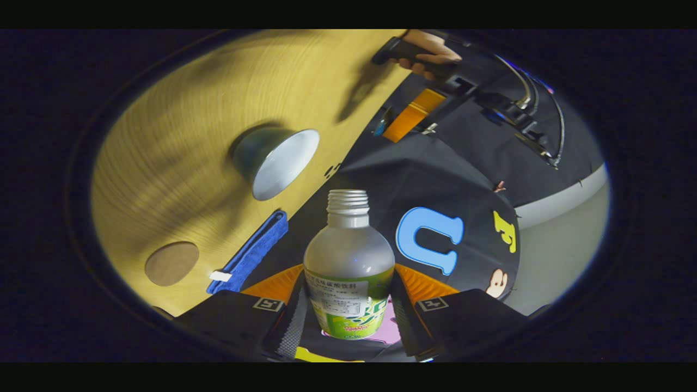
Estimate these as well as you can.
Input: Quick sanity check: point (231, 169) more than 5 cm out from the camera? Return a boolean.
Output: True
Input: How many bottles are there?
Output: There is one bottle.
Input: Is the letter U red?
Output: No, it's light blue.
Input: The bottle at (348, 261) vs point (473, 158), which is nearer the lens?
Output: I'd say the bottle at (348, 261).
Input: I want to know how far point (354, 155) is from the camera. (in centimetres)
Output: Point (354, 155) sits about 62.8 cm away.
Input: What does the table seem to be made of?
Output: Light wood, or a wood-look material.
